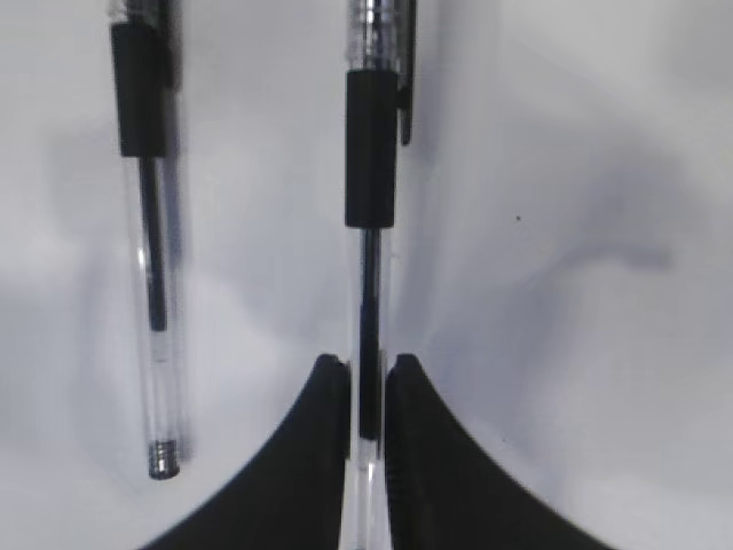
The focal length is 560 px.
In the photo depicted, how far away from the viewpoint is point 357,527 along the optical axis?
13.9cm

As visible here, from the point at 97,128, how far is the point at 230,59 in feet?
0.126

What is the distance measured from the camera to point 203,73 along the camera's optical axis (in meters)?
0.137

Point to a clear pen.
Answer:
(369, 219)

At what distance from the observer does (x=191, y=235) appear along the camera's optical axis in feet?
0.474

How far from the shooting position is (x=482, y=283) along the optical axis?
0.140m

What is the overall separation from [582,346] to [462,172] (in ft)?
0.173

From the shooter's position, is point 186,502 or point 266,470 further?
point 186,502

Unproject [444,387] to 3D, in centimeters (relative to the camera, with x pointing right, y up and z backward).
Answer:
(2.0, -3.5, -14.5)

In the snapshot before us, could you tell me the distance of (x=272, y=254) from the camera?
0.471ft

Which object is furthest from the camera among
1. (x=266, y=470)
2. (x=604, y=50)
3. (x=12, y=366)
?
(x=12, y=366)

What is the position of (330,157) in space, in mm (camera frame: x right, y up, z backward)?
(-9, 23, -138)

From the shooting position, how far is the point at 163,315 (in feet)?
0.486

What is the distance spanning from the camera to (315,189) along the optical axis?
0.458ft

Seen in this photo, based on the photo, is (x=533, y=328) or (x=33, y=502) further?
(x=33, y=502)

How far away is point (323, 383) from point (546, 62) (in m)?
0.088

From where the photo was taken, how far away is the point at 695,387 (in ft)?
0.458

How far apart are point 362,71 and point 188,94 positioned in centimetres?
5.8
